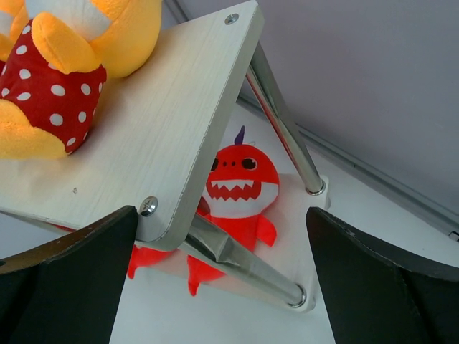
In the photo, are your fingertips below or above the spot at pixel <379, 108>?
below
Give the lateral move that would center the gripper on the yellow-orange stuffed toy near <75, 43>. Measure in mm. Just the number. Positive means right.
-91
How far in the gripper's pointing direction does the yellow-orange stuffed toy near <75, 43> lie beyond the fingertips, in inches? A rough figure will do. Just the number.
4
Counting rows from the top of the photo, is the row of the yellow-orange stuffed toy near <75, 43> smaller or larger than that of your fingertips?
smaller
